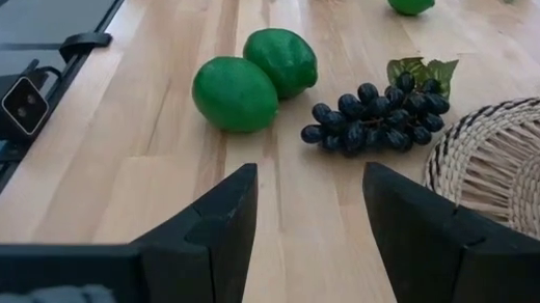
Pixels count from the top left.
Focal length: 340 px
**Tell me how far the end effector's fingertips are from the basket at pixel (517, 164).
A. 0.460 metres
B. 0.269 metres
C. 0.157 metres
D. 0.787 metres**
B.

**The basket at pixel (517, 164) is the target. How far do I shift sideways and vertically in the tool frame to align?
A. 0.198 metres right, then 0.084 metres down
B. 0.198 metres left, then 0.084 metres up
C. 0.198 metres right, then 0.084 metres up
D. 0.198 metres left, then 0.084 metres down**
A.

